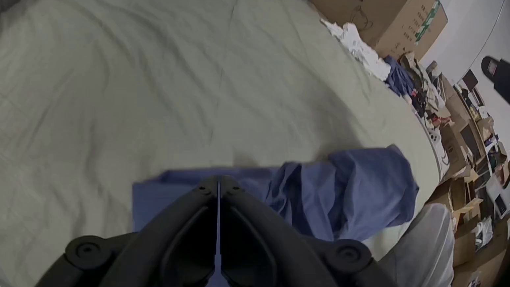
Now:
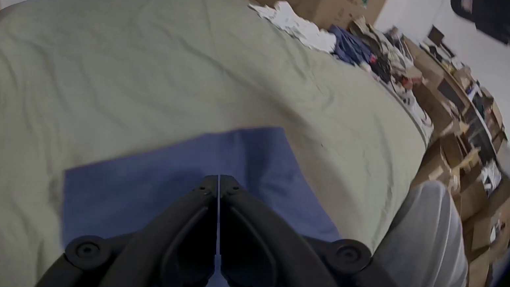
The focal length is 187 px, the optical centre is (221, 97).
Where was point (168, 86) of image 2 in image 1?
[286, 89]
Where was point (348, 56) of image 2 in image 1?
[396, 86]
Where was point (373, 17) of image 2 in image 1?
[421, 54]
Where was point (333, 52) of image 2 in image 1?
[385, 81]
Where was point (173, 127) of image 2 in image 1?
[297, 125]
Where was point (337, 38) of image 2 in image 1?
[391, 69]
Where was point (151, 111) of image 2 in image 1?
[279, 109]
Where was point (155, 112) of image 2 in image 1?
[282, 110]
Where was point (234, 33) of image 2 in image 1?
[317, 48]
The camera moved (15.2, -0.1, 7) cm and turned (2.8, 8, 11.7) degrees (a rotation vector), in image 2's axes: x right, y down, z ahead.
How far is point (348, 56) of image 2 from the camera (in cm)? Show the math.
Match in image 1: (396, 86)
Lens distortion: too large to triangulate
Depth ≈ 59.5 cm
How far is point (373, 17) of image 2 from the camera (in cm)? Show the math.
Match in image 1: (421, 54)
Lens distortion: too large to triangulate
Depth ≈ 71.1 cm
